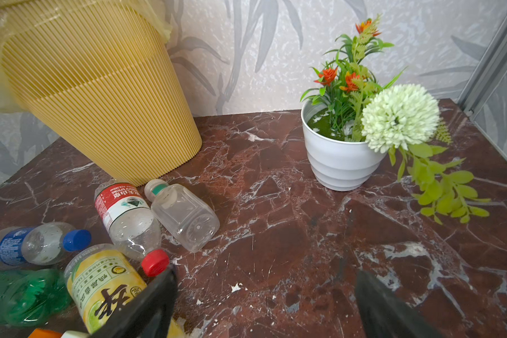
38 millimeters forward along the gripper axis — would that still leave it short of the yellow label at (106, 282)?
Yep.
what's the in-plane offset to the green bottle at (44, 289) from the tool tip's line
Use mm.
283 left; 153 down
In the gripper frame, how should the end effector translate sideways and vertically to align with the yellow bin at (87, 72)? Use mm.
234 left; 83 up
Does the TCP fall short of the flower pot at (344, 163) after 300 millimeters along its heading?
Nope.
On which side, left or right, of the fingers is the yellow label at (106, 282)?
left
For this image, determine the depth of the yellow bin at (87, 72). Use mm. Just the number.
257
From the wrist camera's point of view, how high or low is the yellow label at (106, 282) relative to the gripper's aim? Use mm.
123 down
